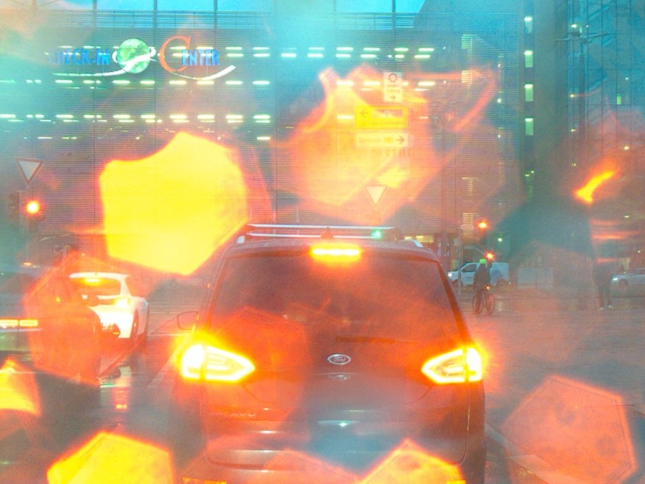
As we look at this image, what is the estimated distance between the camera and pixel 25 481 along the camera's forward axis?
381 inches

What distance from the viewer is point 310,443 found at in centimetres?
460

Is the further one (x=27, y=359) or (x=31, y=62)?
(x=31, y=62)

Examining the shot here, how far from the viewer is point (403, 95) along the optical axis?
89.6ft

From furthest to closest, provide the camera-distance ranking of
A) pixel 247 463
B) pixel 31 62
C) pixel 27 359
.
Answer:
pixel 31 62 > pixel 27 359 > pixel 247 463

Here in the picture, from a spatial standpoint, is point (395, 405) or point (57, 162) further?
point (57, 162)

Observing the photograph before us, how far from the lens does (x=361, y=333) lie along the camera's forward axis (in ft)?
15.5

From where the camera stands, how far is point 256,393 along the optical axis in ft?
15.6

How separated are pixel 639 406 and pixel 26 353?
6.72 meters

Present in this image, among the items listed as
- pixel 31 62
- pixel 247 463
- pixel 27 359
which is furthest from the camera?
pixel 31 62

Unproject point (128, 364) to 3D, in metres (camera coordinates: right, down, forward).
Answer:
(-3.77, 2.27, 17.67)

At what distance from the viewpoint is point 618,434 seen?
870cm

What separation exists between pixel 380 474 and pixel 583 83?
43512mm

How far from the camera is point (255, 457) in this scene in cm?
455

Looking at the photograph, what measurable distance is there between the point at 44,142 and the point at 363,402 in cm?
2273

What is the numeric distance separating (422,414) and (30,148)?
22810 millimetres

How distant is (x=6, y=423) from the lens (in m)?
9.54

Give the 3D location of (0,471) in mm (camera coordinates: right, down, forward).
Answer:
(-3360, 2280, 9454)

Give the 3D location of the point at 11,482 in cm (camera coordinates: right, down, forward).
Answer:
(-326, 239, 950)

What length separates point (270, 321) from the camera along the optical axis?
480 centimetres

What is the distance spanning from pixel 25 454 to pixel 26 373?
0.81m

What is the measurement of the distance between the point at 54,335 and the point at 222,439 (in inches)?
224

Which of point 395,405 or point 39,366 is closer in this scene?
point 395,405
